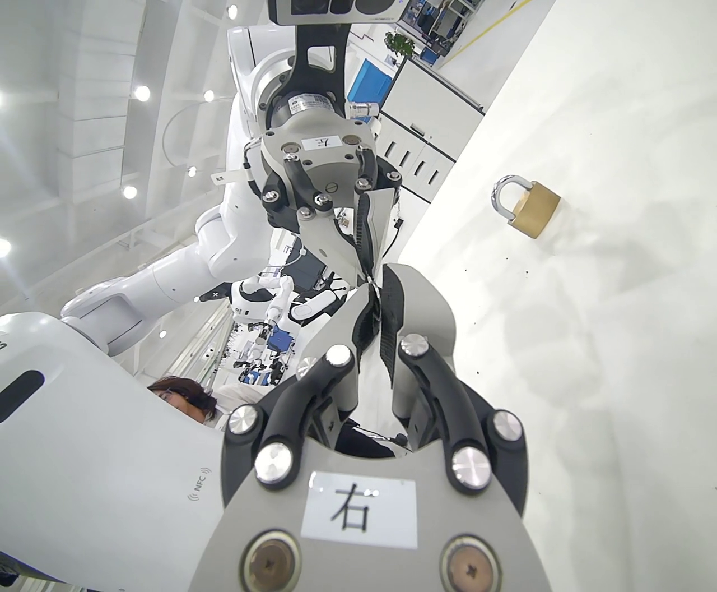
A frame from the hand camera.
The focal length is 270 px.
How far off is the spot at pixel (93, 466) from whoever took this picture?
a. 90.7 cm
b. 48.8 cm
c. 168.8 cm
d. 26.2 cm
d. 26.2 cm
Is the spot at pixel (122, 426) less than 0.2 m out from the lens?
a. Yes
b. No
b. No
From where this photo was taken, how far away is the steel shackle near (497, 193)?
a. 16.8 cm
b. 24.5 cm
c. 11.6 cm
b. 24.5 cm
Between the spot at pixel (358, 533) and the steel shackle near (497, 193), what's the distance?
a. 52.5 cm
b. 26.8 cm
b. 26.8 cm
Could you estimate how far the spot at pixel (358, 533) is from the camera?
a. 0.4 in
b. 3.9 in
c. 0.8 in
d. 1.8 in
d. 1.8 in
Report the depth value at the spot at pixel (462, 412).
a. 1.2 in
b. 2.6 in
b. 2.6 in
